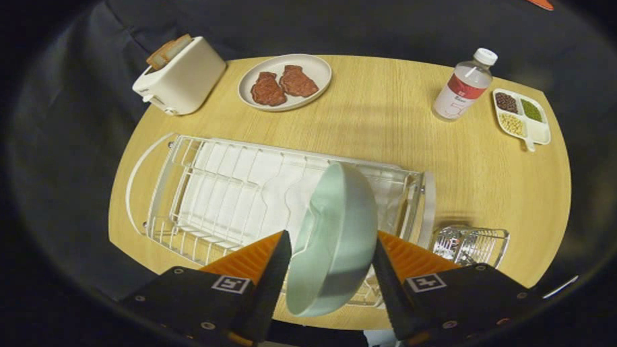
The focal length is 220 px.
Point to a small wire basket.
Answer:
(470, 245)

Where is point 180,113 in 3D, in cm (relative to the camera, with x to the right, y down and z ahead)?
(-32.0, -16.2, 46.3)

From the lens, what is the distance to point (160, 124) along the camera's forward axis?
49.6 centimetres

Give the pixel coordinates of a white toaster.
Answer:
[180,79]

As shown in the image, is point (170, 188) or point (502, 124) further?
point (170, 188)

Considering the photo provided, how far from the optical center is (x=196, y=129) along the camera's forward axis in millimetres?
455

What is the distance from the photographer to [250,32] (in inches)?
19.15

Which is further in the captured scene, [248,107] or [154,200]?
[248,107]

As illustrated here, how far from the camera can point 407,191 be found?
0.312 metres

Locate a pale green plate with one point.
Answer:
[337,238]

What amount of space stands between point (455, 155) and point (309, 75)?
1.125 feet

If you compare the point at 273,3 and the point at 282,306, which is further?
the point at 273,3

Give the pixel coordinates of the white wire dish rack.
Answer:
(222, 191)

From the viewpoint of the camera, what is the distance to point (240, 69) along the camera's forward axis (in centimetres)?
49.2

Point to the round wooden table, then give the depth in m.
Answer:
(398,129), 0.356 m

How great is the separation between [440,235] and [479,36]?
0.536m

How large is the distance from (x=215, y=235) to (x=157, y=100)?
359 mm

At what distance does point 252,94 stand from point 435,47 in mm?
461

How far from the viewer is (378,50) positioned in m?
0.447

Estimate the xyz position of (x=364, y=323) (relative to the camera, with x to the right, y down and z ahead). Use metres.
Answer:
(0.083, 0.282, 0.270)

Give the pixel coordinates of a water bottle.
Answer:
(464, 87)

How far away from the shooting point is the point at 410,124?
353 mm

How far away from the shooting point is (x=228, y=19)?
0.448 meters
